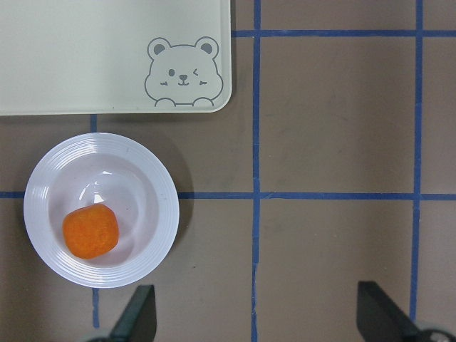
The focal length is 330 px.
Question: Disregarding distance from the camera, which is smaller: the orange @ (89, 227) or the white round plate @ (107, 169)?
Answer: orange

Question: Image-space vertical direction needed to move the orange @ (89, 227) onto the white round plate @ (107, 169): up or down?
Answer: up

